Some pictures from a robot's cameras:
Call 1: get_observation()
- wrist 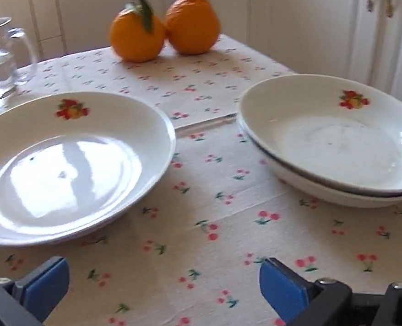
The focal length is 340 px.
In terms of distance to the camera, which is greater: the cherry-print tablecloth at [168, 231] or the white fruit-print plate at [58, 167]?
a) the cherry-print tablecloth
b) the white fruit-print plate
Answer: b) the white fruit-print plate
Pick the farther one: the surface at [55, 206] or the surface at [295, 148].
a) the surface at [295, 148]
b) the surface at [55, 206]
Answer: a) the surface at [295, 148]
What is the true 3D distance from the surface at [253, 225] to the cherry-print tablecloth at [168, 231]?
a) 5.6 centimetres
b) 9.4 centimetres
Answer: a) 5.6 centimetres
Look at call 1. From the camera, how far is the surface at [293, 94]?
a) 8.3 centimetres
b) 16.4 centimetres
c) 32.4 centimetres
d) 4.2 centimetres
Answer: c) 32.4 centimetres
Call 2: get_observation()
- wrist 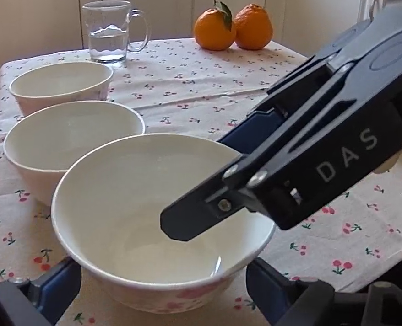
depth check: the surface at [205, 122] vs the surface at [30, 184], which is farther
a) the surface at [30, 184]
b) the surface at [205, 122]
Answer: b) the surface at [205, 122]
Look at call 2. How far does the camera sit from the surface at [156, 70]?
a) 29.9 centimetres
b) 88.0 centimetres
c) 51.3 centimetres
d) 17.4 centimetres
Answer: c) 51.3 centimetres
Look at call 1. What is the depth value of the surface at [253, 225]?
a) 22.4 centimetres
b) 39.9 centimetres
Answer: a) 22.4 centimetres
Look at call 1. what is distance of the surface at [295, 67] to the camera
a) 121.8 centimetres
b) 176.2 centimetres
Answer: a) 121.8 centimetres
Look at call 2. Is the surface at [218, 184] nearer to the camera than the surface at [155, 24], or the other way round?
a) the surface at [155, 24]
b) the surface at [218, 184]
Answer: b) the surface at [218, 184]
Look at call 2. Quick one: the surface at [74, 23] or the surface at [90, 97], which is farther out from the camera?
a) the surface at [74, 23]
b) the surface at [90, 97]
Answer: a) the surface at [74, 23]
